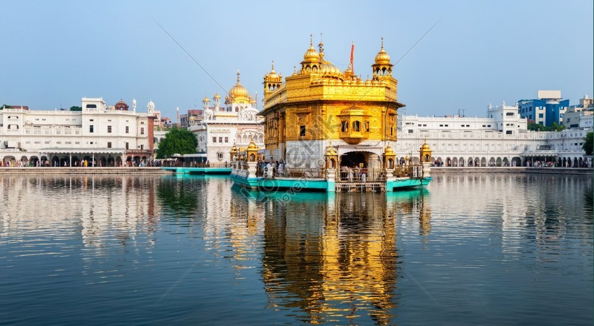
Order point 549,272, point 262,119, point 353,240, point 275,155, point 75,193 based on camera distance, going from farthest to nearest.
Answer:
1. point 262,119
2. point 275,155
3. point 75,193
4. point 353,240
5. point 549,272

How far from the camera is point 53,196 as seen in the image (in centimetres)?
3033

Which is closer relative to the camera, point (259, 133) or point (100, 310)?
point (100, 310)

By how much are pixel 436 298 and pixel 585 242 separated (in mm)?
7956

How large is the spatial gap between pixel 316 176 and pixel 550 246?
66.8 ft

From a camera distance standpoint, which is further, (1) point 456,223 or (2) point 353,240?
(1) point 456,223

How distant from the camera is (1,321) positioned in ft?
27.9

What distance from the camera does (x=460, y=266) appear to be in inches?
484

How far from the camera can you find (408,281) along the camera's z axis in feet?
35.8

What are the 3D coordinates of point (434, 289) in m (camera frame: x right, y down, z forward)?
(2.60, 2.39, 10.38)

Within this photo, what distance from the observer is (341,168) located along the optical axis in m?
34.7

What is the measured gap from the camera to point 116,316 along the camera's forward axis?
28.8ft

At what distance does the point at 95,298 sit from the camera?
383 inches

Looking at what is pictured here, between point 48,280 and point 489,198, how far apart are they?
84.5 ft

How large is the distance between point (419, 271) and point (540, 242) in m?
5.55

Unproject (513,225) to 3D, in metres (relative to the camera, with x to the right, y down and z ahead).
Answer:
(7.51, 2.16, 19.05)

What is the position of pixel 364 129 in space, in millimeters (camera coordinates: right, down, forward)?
(4383, -2201, 35719)

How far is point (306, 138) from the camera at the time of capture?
1433 inches

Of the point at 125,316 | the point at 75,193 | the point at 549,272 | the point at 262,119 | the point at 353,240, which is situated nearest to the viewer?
the point at 125,316

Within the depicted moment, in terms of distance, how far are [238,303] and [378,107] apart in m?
28.3

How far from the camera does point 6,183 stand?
44.9 meters

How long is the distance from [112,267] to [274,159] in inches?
1210

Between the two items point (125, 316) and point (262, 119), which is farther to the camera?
point (262, 119)
